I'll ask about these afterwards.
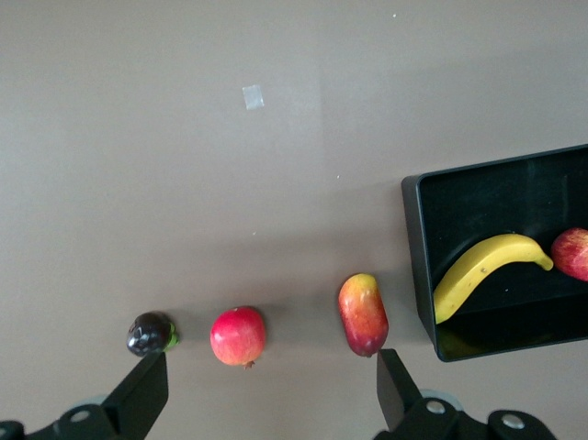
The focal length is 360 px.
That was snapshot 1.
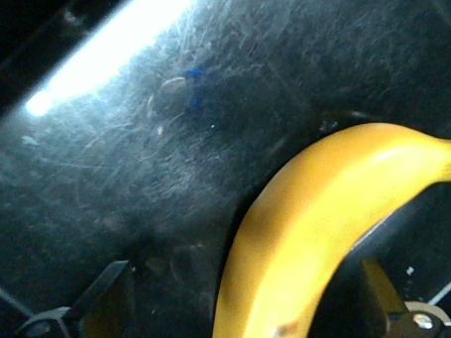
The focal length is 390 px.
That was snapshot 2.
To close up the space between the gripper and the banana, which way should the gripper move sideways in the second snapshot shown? right
